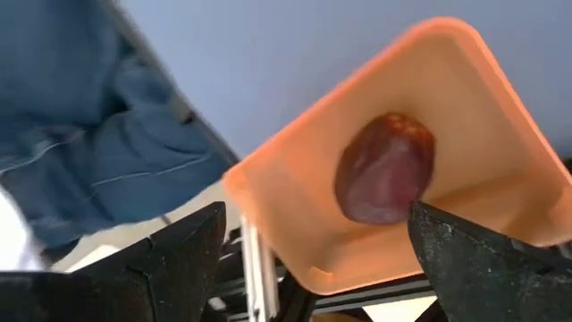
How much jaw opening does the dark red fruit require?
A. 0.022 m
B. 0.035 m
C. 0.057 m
C. 0.057 m
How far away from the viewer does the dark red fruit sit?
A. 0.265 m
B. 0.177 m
B. 0.177 m
